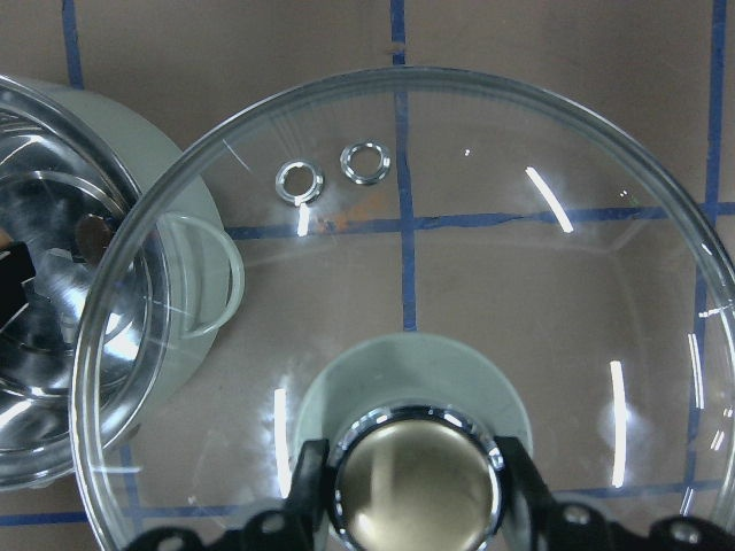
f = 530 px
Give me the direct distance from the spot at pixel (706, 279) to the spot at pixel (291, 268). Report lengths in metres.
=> 0.286 metres.
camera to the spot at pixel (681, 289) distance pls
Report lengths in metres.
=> 0.399 metres.
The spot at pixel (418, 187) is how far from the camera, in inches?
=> 15.8 inches.
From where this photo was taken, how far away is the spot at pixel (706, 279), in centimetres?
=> 18.9 centimetres.
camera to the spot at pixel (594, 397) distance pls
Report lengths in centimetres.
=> 41.7 centimetres.
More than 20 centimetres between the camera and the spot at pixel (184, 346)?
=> Yes.
